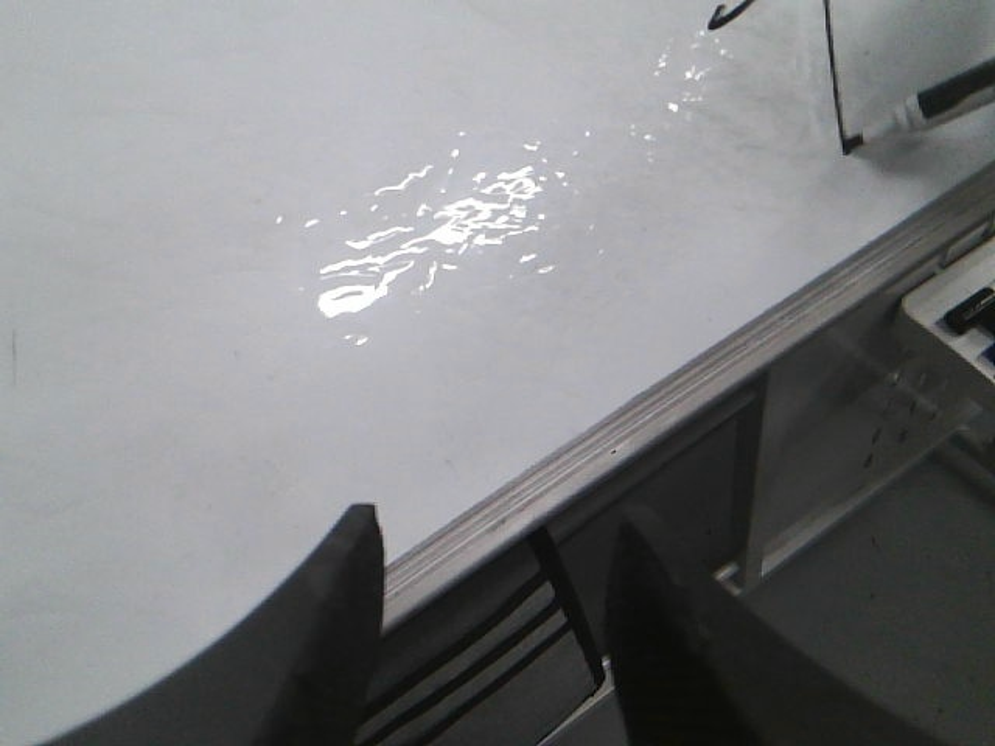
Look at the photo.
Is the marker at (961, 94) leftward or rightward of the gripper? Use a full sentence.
Relative to the gripper, the marker at (961, 94) is on the right.
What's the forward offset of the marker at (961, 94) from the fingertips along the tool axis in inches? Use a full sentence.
The fingertips would draw level with the marker at (961, 94) after a forward move of 7.7 inches.
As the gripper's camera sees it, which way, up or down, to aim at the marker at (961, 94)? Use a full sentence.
For the jaws to point directly at the marker at (961, 94), the camera frame direction is up.
